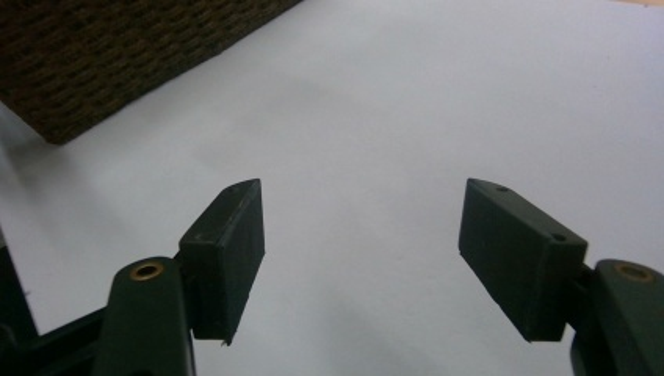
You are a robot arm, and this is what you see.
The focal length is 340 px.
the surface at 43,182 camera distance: 298mm
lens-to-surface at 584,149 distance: 220mm
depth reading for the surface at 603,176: 206mm
